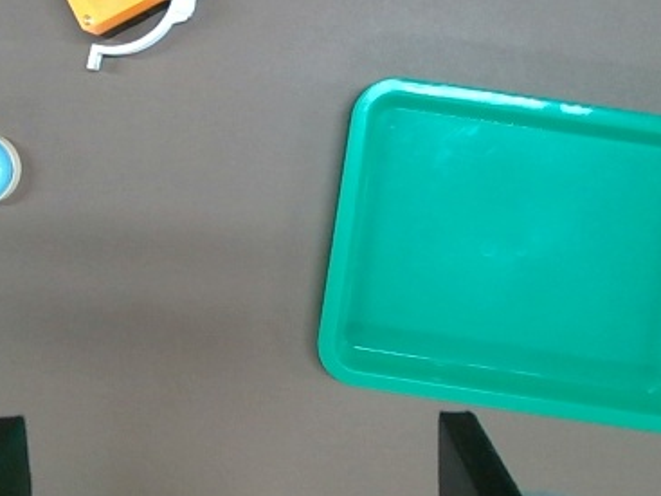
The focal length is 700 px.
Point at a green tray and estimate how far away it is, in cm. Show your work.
Pixel: (534, 251)
Opposite edges: (512, 408), (557, 101)
Size in the image = √((557 − 512)² + (408 − 101)²) = 310 px
Physical size ≈ 25.9 cm
Distance from the camera = focal length × physical size ÷ size in the image = 700 × 25.9 ÷ 310 = 58.5 cm
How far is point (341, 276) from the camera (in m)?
0.585
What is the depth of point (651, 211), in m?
0.593
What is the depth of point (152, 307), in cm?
62.2
